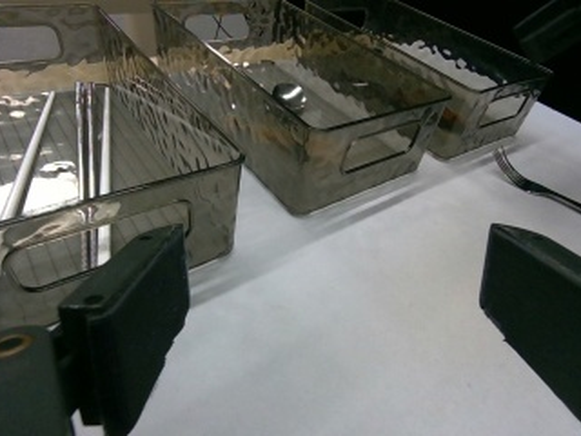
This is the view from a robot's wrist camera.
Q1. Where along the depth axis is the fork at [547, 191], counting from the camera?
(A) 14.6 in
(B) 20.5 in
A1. (A) 14.6 in

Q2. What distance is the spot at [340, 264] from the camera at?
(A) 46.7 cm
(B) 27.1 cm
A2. (B) 27.1 cm

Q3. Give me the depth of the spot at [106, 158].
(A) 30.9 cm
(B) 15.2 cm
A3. (A) 30.9 cm

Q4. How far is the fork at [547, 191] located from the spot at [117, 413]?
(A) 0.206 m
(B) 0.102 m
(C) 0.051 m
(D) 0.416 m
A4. (D) 0.416 m

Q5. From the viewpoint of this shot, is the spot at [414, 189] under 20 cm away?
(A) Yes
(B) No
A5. (B) No

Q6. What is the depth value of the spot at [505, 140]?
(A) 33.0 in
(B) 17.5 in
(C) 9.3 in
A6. (B) 17.5 in

